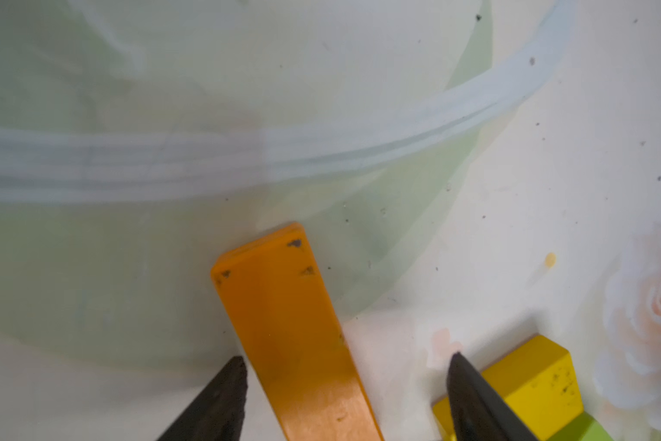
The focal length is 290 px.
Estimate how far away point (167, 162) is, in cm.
9.2
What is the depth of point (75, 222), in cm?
8.8
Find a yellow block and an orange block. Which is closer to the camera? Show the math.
Yellow block: at (530, 378), depth: about 12.4 cm
Orange block: at (265, 277), depth: about 8.9 cm
Depths: 8.9 < 12.4
Closer to the camera: orange block
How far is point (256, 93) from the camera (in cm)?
9.7
